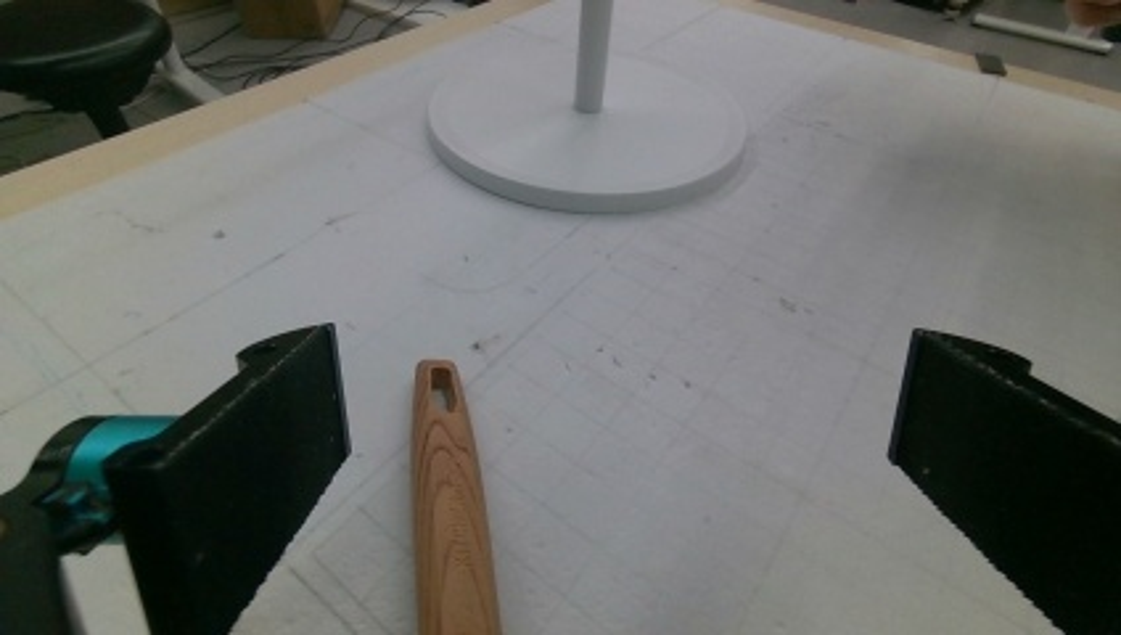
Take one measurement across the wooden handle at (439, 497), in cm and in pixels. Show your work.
True size ≈ 2.1 cm
Edges: (415, 499), (483, 496)
Size in the image = √((483 - 415)² + (499 - 496)²) = 68 px
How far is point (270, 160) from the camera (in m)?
0.340
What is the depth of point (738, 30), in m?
0.530
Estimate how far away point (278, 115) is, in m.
0.382
